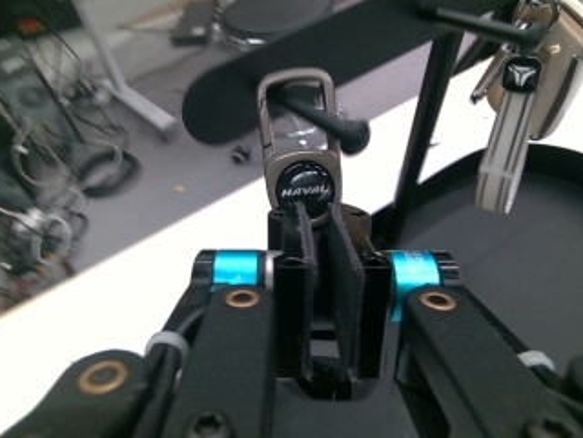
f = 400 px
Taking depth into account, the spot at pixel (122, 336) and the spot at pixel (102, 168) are 125.7cm apart.
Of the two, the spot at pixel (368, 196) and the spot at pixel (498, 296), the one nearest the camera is the spot at pixel (498, 296).
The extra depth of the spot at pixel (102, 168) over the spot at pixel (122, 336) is 109.9cm.
